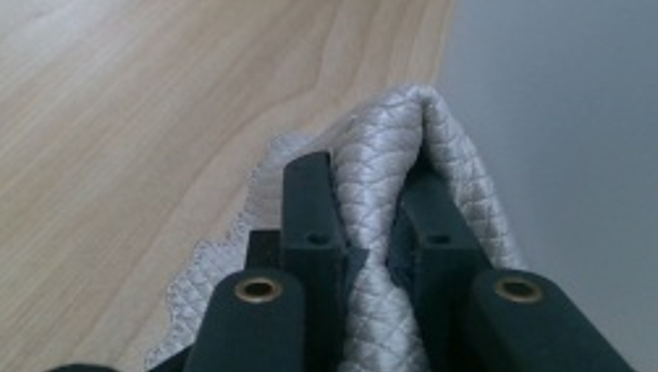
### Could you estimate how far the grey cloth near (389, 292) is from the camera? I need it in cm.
about 8.6 cm

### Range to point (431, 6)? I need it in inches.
about 8.3 in

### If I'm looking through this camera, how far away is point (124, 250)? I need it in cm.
about 15.6 cm

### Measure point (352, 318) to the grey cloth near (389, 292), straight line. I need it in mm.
about 7 mm

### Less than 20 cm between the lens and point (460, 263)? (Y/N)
Y

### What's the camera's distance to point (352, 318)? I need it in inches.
about 3.3 in

